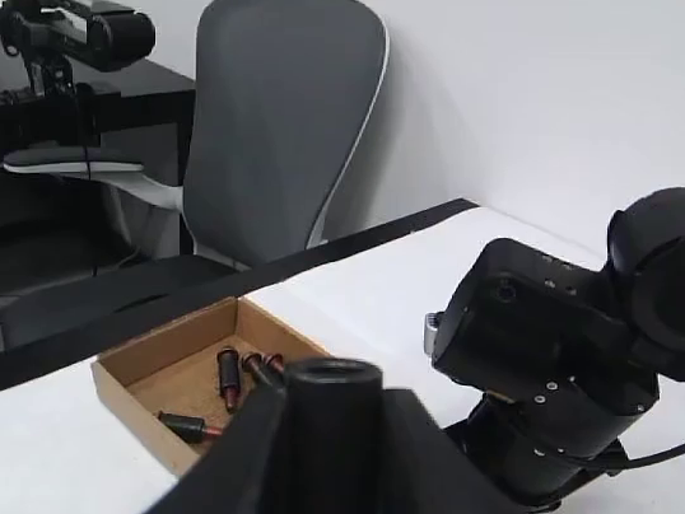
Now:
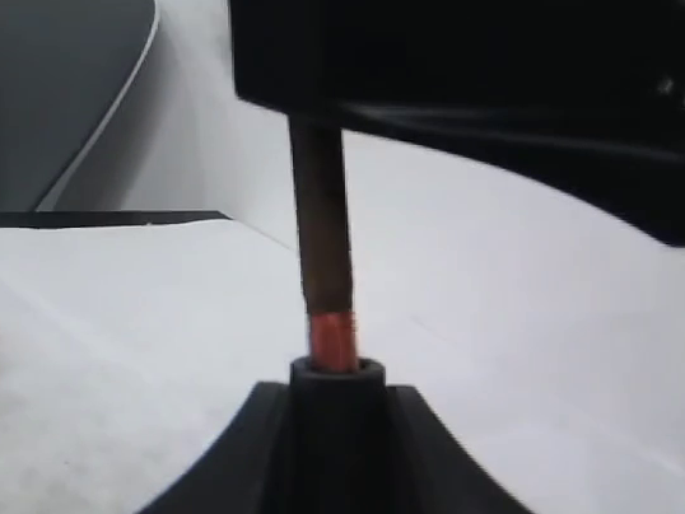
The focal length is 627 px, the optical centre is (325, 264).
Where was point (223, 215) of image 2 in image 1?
[469, 203]
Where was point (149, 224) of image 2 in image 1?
[412, 232]
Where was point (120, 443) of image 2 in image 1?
hidden
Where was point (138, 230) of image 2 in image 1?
[405, 241]
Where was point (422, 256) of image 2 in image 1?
hidden
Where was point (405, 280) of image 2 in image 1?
hidden
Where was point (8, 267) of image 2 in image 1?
[327, 304]
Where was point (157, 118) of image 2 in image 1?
[395, 121]
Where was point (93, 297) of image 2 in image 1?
[391, 320]
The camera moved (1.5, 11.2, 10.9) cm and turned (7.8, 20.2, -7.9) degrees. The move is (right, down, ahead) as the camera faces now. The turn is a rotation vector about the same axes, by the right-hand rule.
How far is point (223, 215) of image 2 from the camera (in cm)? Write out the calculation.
In image 1: (469, 203)
Lens distortion: small
With the camera's turn undone = (469, 203) rotated by (-7.8, -20.2, 7.9) degrees = (246, 294)
Disparity in y = 294 - 215 = 79 px
Pixels from centre = 294 - 264 = 30 px
Depth = (focal length * move down - pixels from centre * move ahead) / disparity = (627 * 11.2 - 30 * 10.9) / 79 = (7022.4 - 327) / 79 = 6695.4 / 79 = 84.8 cm
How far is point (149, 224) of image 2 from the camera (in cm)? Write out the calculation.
In image 1: (412, 232)
Lens distortion: small
With the camera's turn undone = (412, 232) rotated by (-7.8, -20.2, 7.9) degrees = (186, 315)
Disparity in y = 315 - 224 = 91 px
Pixels from centre = 315 - 264 = 51 px
Depth = (focal length * move down - pixels from centre * move ahead) / disparity = (627 * 11.2 - 51 * 10.9) / 91 = (7022.4 - 555.9) / 91 = 6466.5 / 91 = 71.1 cm
